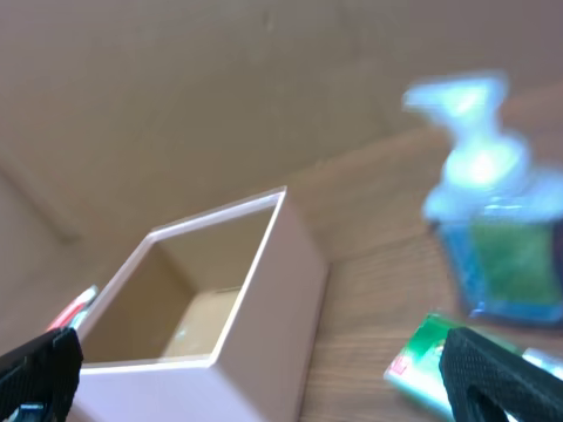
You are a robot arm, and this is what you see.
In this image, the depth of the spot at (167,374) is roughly 23.6 centimeters.
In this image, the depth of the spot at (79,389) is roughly 29.6 centimeters.
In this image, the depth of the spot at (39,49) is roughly 66.6 centimeters.
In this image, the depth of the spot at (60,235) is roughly 101.1 centimeters.
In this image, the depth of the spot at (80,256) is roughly 85.6 centimeters.
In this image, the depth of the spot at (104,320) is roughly 35.9 centimeters.
